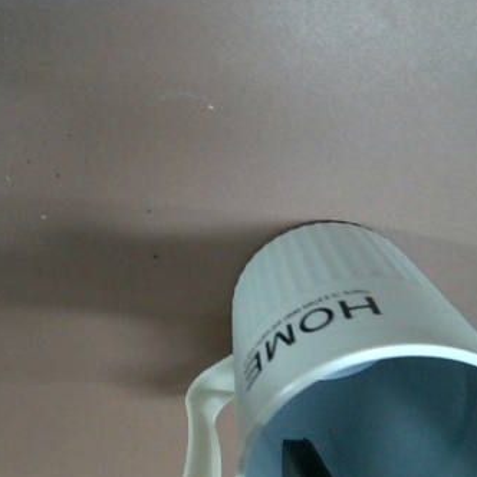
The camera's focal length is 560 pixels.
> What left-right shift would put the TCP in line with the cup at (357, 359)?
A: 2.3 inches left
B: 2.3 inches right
B
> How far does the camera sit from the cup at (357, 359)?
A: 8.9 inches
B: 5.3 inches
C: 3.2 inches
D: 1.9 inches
B
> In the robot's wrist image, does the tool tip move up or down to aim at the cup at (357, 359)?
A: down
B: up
B
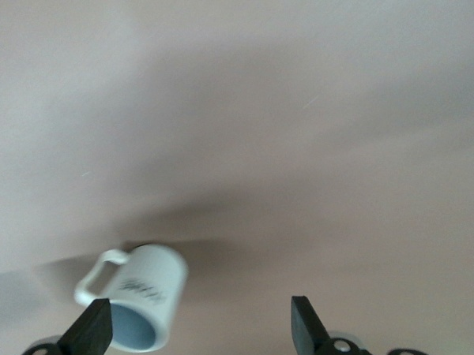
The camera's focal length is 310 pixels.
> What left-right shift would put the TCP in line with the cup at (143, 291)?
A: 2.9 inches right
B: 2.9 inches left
B
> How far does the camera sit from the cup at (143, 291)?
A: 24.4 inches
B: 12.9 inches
B
